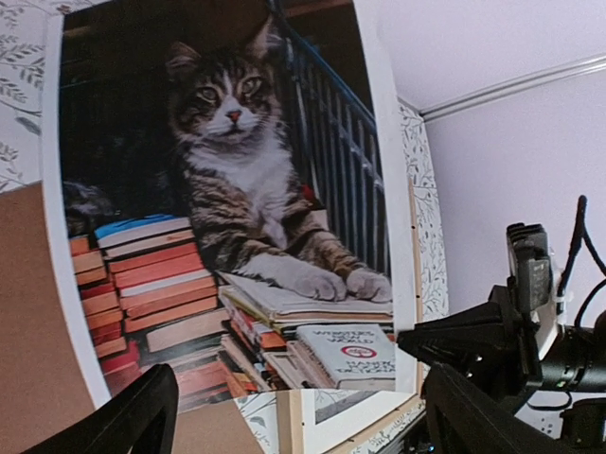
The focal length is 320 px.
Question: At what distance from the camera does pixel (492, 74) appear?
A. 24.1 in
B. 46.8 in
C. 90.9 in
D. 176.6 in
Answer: A

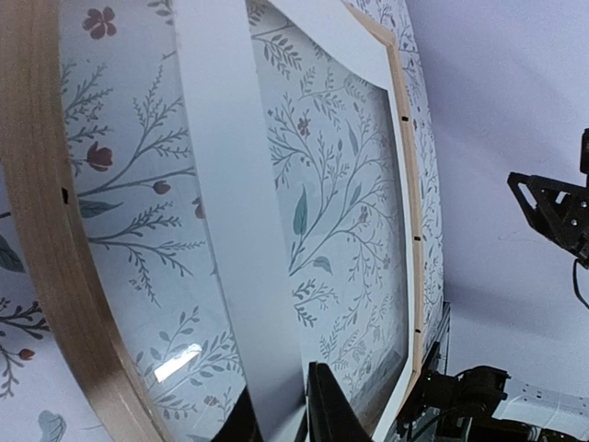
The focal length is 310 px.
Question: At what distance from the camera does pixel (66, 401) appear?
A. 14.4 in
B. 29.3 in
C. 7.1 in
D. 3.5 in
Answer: D

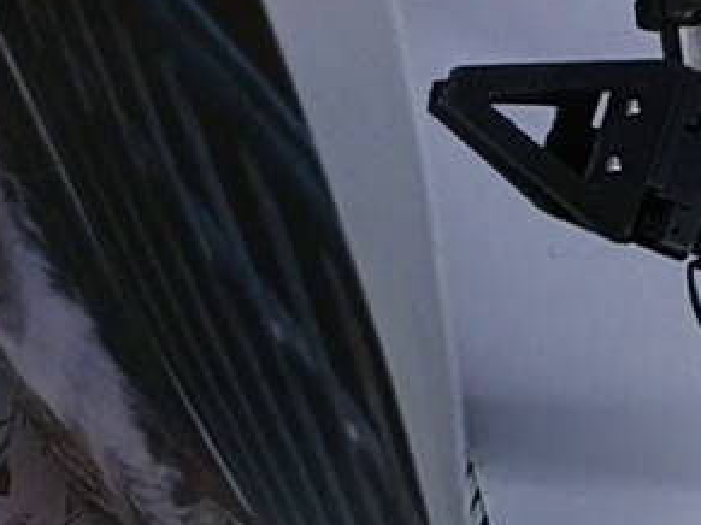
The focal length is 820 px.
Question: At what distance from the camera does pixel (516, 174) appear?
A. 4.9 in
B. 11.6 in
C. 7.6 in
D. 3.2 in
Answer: B

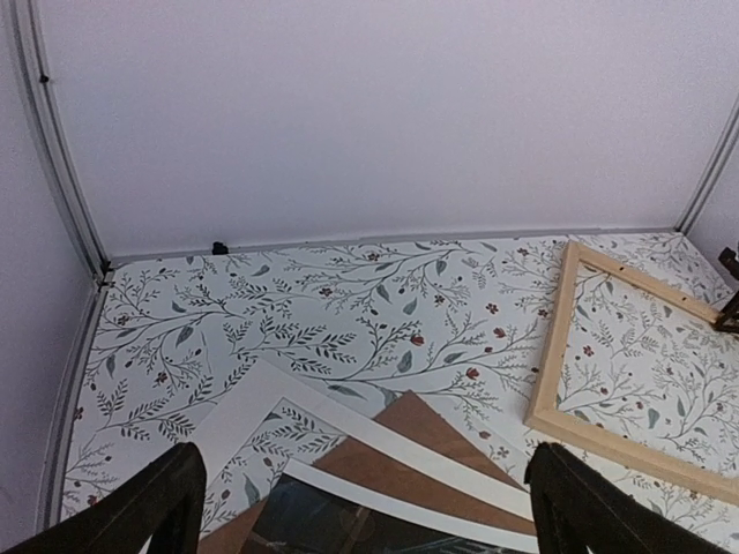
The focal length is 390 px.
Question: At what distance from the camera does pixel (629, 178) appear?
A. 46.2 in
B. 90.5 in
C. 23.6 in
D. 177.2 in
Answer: C

